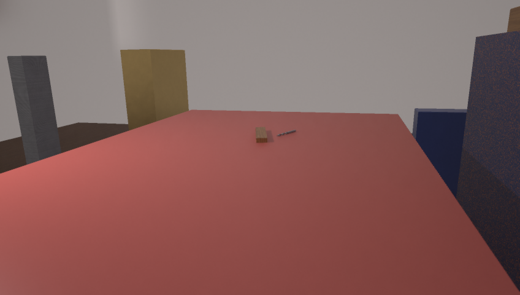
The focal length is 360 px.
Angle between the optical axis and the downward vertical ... 76°
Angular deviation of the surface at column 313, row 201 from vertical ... 90°
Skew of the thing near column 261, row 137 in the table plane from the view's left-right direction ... 89°
